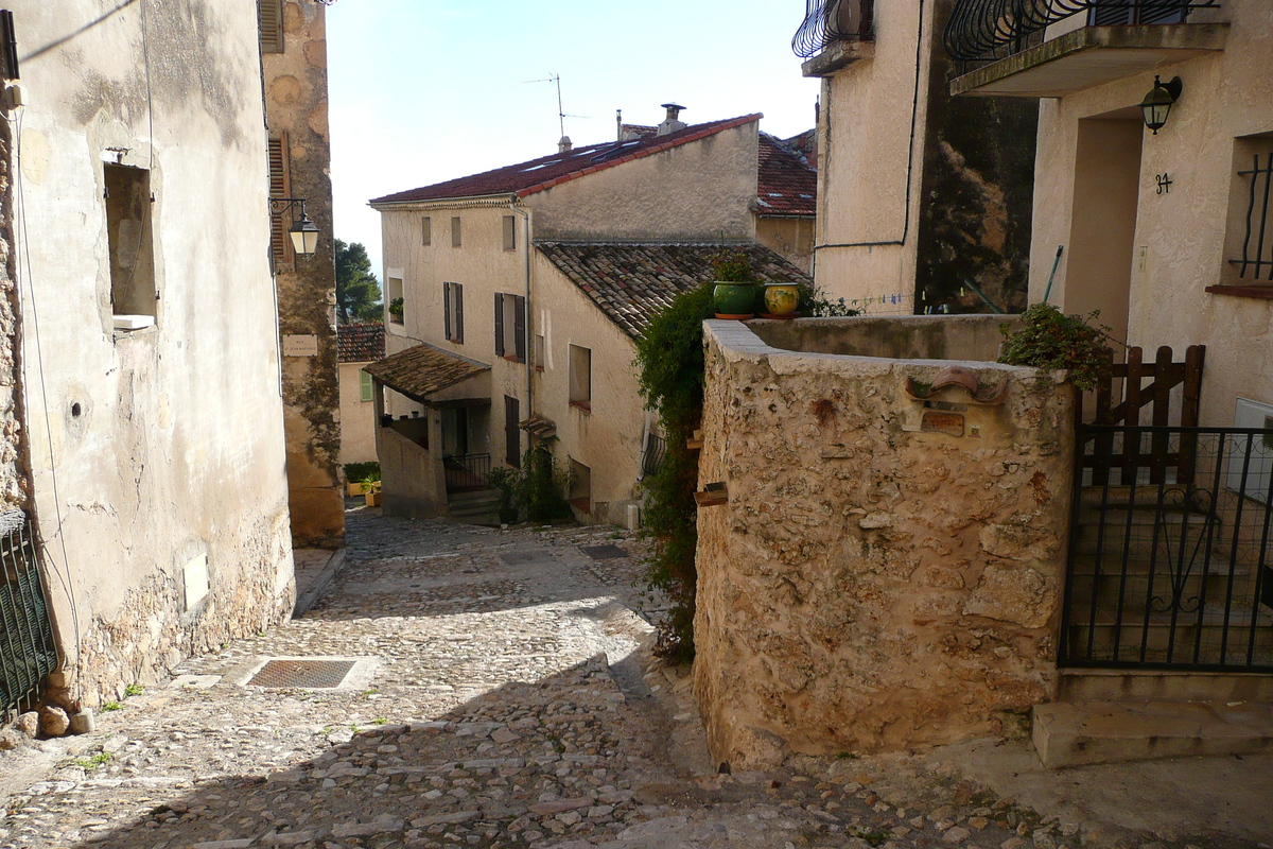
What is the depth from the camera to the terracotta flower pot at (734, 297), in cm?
703.5
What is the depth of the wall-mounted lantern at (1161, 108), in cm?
640.2
